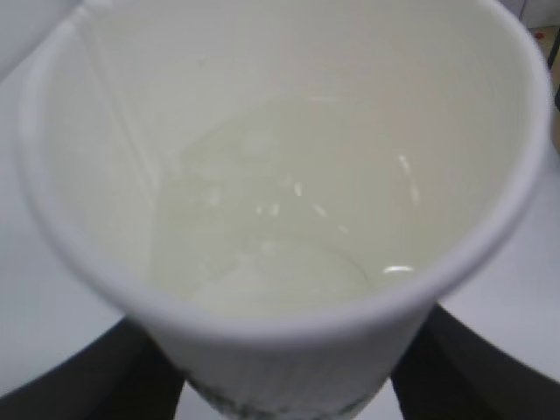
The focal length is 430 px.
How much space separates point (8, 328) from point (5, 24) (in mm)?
408

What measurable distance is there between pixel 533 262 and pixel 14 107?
52.3 centimetres

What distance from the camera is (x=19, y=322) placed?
0.290 m

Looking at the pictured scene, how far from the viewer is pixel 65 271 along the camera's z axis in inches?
12.48

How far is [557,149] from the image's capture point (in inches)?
14.55

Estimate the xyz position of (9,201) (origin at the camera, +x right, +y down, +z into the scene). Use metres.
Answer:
(-0.235, 0.005, 0.377)

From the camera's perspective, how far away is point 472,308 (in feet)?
0.897

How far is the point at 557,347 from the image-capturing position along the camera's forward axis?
9.95 inches

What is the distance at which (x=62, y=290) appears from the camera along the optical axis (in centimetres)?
30.6

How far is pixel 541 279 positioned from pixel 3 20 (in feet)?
2.024

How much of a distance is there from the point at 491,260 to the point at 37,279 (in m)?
0.321

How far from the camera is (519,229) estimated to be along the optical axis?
314mm

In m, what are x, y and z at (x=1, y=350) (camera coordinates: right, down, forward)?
(-0.177, 0.098, 0.276)

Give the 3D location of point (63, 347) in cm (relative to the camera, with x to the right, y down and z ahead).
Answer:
(-13.7, 9.6, 27.5)

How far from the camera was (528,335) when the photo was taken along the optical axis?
25.9 centimetres

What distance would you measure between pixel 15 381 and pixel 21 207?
16.1 centimetres

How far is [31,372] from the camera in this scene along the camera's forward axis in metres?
0.265
